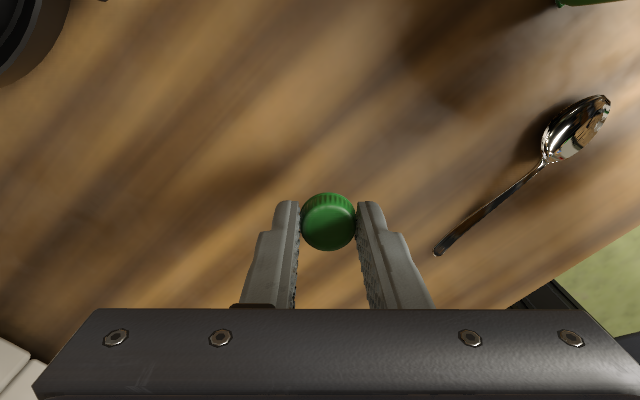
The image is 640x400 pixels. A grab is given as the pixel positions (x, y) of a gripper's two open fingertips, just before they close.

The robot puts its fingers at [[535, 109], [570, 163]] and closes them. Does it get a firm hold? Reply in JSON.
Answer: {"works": true}

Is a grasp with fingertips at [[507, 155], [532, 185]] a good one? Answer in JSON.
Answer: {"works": true}

